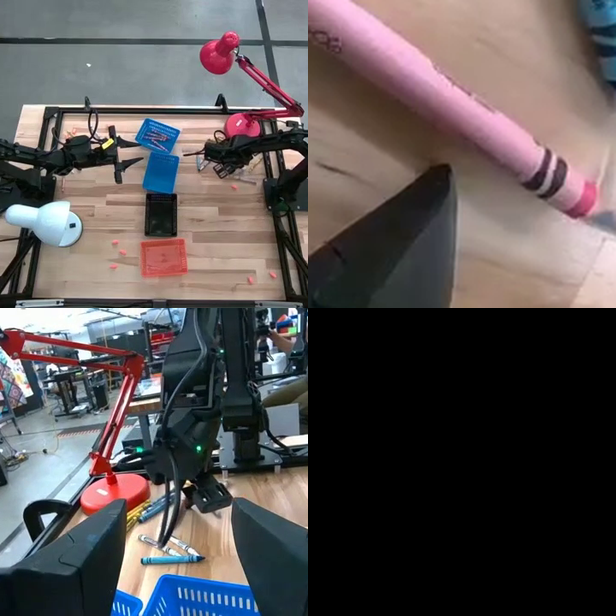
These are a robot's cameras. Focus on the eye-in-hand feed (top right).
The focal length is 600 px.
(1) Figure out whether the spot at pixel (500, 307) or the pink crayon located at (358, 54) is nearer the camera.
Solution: the pink crayon located at (358, 54)
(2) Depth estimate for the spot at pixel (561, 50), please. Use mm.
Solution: 112 mm
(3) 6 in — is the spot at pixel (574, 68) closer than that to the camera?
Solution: yes
